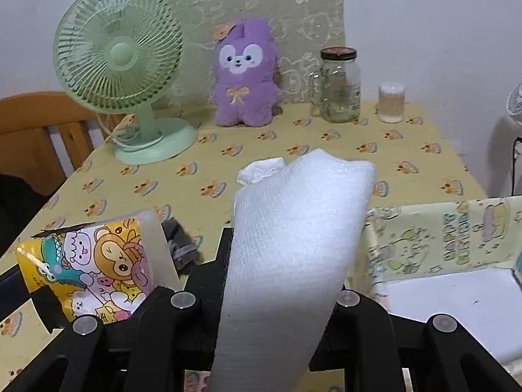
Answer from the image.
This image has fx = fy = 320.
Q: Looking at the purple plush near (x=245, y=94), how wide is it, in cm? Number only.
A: 12.2
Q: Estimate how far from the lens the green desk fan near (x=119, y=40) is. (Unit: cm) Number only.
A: 41.5
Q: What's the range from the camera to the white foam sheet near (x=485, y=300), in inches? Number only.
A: 9.2
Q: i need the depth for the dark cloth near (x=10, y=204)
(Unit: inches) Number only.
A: 27.4
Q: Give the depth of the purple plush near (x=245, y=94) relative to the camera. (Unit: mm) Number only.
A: 622
